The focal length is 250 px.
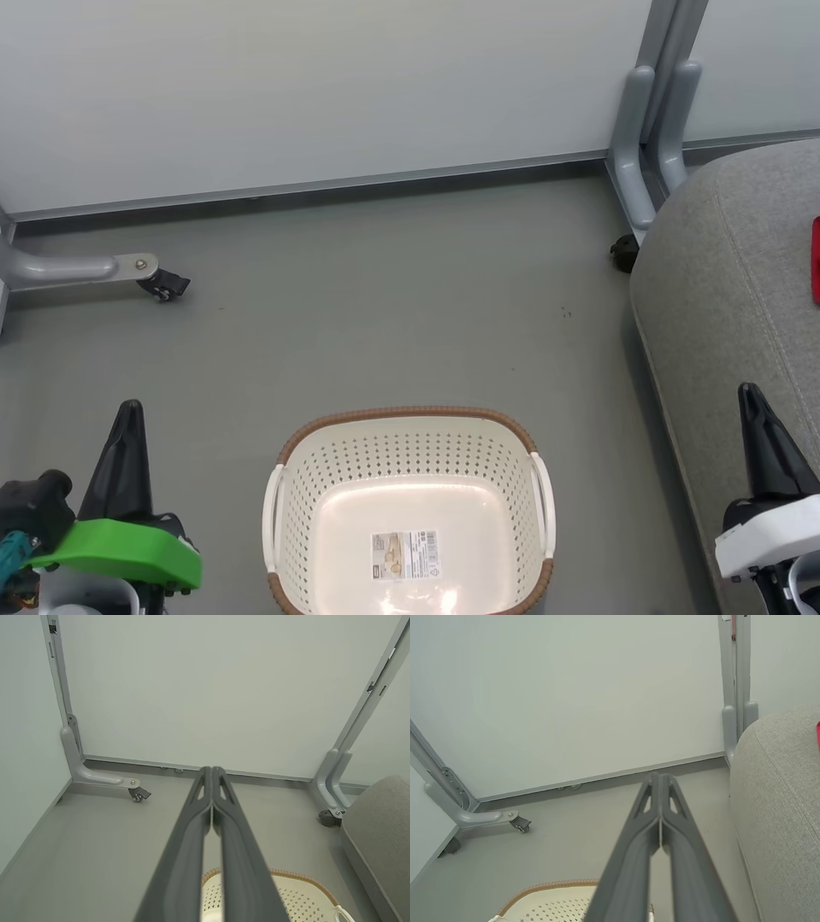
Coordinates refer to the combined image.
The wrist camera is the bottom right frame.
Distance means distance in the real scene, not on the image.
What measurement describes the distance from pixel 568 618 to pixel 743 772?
0.563m

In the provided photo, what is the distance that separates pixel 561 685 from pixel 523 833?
0.511 meters

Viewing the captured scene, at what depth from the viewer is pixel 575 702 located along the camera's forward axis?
0.755 meters

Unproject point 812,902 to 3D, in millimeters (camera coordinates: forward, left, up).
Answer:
(207, -183, -127)

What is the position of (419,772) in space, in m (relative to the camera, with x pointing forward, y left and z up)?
(0.816, 0.578, -0.011)

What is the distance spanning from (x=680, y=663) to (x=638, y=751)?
308mm

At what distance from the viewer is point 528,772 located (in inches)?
36.35

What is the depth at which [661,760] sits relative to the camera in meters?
0.839

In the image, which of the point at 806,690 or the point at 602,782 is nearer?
the point at 806,690

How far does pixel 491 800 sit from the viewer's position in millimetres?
1027

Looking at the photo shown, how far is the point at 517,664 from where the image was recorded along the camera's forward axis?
28.07 inches

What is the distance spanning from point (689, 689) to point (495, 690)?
0.560 metres

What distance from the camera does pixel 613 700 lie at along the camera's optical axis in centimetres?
73.7

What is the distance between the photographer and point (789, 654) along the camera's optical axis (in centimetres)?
59.6

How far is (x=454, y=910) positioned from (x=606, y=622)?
2.848 feet

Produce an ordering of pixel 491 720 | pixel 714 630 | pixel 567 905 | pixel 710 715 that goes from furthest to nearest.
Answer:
pixel 491 720, pixel 710 715, pixel 714 630, pixel 567 905

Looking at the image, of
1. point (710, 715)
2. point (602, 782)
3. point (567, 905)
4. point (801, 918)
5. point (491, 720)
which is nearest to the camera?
point (801, 918)

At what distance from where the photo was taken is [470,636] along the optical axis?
685mm

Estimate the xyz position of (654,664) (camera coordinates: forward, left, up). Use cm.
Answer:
(66.5, -10.9, 28.6)

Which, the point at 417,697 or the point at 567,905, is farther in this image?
the point at 417,697

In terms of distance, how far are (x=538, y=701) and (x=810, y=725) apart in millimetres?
689

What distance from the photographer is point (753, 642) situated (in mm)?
598
